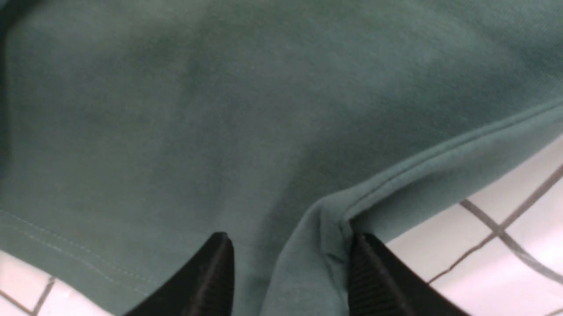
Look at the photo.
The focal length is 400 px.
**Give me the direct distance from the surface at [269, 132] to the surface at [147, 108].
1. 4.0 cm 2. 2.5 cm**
1

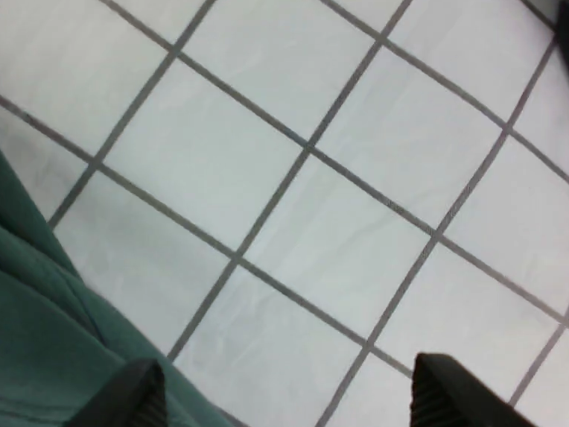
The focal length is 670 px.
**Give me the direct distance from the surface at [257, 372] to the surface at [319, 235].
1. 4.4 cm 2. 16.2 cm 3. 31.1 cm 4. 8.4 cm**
1

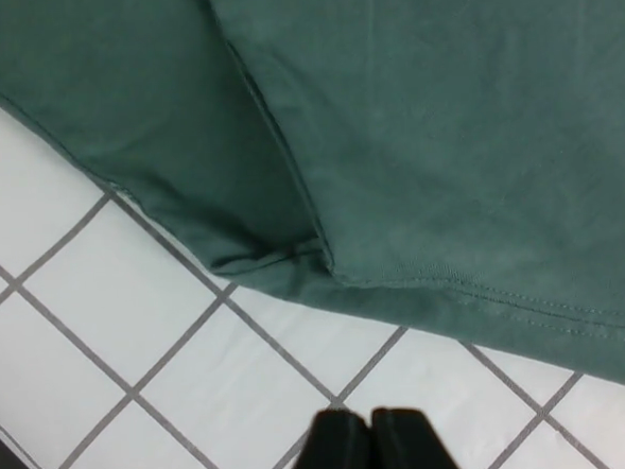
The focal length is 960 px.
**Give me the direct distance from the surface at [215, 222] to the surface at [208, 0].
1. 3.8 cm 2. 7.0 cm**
2

